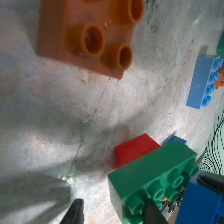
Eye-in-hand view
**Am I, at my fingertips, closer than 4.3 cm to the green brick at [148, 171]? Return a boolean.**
true

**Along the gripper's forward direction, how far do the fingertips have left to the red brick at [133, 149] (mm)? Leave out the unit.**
35

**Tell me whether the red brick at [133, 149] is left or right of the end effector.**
right

